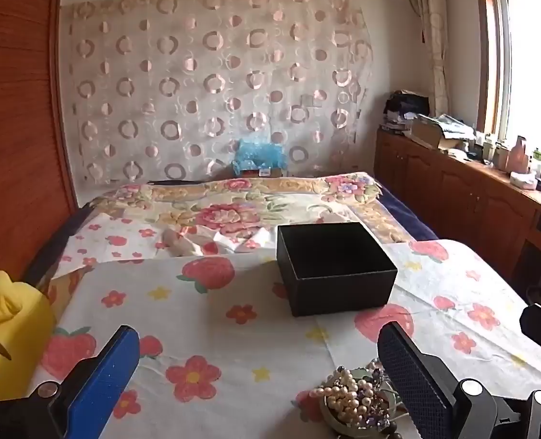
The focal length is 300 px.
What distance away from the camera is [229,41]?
1792 millimetres

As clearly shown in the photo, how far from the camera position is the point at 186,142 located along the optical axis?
2.036 m

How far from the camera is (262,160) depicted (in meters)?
2.121

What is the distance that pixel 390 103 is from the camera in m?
2.101

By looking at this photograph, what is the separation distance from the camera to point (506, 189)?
109.5cm

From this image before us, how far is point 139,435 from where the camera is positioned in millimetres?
185

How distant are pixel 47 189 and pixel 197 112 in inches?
49.97

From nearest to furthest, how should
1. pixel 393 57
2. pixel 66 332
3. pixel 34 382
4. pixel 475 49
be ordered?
1. pixel 34 382
2. pixel 66 332
3. pixel 475 49
4. pixel 393 57

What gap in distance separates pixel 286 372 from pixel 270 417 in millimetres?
54

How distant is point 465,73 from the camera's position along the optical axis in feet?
5.269

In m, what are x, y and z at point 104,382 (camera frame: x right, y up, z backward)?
(-0.051, -0.049, -0.070)

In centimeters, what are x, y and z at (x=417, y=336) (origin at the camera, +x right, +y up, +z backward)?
(17.6, -13.5, -30.0)

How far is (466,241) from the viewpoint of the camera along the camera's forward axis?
1398mm

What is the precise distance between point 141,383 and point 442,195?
1829 millimetres

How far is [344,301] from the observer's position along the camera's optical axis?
0.333 metres

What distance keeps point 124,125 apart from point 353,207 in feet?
5.430

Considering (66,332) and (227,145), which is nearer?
(66,332)

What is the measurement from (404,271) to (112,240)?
35.95 inches

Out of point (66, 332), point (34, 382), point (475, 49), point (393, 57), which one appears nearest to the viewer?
point (34, 382)

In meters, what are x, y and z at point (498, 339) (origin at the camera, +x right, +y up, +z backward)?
(0.302, -0.148, -0.277)

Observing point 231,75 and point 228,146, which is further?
point 228,146

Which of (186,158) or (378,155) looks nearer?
(186,158)

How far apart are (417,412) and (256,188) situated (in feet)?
4.648
